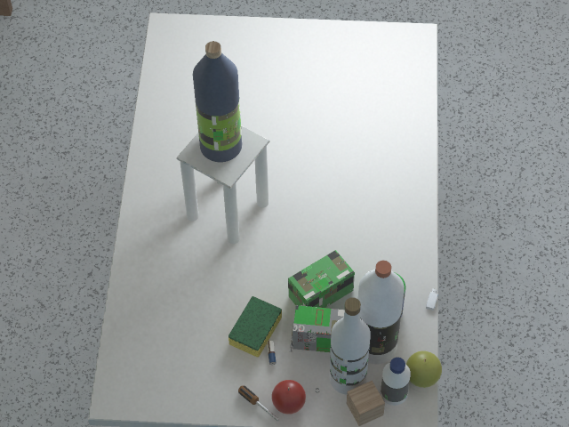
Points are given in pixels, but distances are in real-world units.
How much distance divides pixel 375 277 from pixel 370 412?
0.964 feet

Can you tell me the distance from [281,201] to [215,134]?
1.147ft

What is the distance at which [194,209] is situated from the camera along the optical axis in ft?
9.757

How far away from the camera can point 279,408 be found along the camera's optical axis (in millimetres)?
2715

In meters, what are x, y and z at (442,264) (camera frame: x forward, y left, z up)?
(3.825, -0.442, -0.143)

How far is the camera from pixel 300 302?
2.849m

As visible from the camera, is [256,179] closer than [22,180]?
Yes

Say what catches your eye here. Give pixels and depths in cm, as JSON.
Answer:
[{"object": "block", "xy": [365, 403], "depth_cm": 270.0}]

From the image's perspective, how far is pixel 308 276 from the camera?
2.839 metres

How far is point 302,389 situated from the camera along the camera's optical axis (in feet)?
8.944

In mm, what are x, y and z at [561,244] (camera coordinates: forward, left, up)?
(3859, -782, -87)

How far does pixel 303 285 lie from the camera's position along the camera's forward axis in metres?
2.827

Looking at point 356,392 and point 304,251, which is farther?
point 304,251

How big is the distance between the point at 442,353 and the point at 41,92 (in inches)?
58.05

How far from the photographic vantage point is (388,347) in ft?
9.061

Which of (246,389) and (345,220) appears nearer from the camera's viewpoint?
(246,389)

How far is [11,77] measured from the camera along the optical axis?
4.212 meters

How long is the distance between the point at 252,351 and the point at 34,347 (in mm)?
1078
